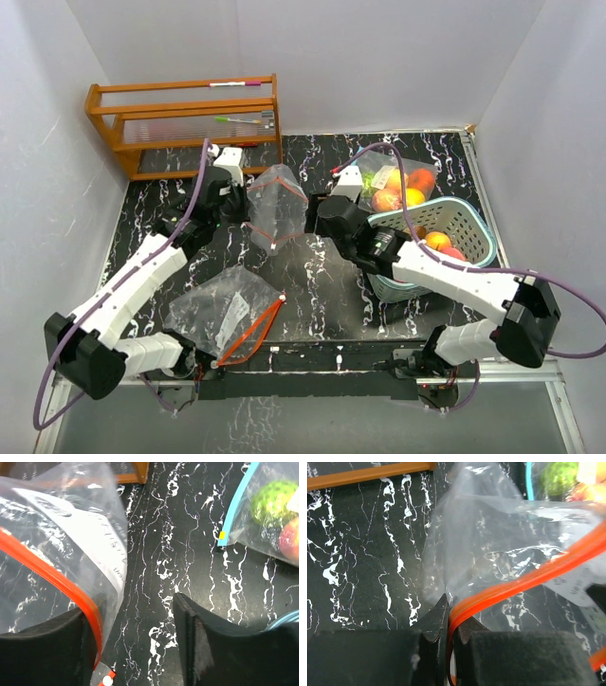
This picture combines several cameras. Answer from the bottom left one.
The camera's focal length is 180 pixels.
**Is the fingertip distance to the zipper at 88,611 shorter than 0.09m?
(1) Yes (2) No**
(1)

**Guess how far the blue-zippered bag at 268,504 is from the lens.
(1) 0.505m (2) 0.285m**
(2)

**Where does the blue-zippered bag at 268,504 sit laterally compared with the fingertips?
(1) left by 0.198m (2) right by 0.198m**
(2)

